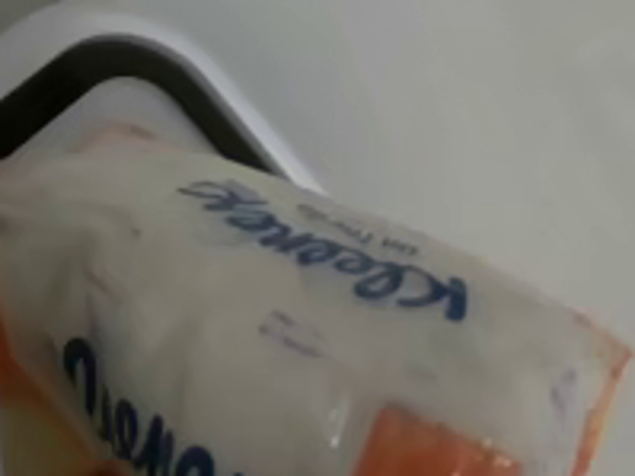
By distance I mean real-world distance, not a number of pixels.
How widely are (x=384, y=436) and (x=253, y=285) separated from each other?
20mm

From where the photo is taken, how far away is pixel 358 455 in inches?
2.95

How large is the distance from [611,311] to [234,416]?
5.74 inches

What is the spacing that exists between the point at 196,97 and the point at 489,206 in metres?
0.069

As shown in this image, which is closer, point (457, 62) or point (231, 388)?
point (231, 388)

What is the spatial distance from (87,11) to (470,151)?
8.0 centimetres

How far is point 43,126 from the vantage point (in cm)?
15.5

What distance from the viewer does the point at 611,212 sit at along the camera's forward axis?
0.200 m

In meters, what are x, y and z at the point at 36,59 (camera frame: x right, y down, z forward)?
(-0.042, -0.026, 0.157)

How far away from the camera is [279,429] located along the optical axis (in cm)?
7.8

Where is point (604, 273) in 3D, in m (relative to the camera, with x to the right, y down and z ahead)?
(0.057, 0.007, 0.206)

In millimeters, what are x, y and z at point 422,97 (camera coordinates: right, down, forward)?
(21, -27, 205)

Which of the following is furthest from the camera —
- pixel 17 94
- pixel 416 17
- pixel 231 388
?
pixel 416 17

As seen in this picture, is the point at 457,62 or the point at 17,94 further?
the point at 457,62

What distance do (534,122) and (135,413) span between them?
0.431 feet

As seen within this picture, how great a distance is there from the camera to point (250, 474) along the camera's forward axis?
78 millimetres

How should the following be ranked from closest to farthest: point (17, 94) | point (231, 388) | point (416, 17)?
point (231, 388) < point (17, 94) < point (416, 17)

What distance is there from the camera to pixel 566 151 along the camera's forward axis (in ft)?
0.650

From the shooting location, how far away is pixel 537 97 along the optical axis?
0.641 feet

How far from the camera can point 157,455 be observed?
0.272ft

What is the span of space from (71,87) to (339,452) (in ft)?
0.326

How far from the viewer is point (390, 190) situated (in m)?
0.217
